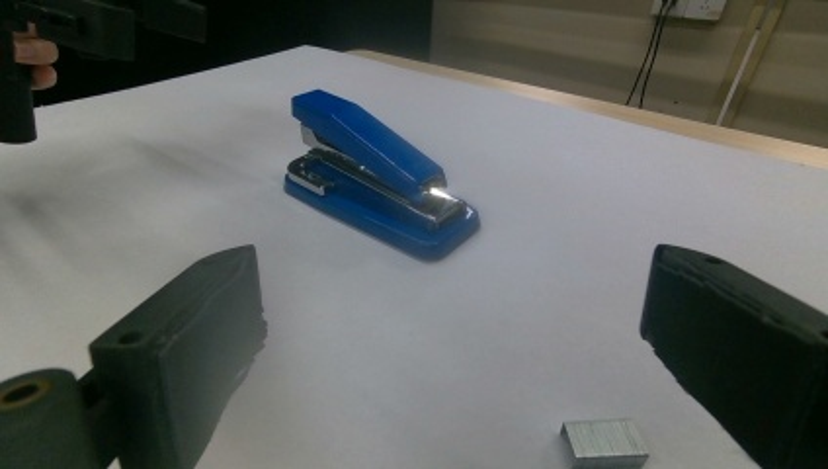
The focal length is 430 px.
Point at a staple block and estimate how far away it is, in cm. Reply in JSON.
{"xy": [604, 442], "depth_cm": 13.9}
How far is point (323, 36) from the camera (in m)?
1.13
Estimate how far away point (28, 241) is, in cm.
25.0
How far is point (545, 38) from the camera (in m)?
1.44
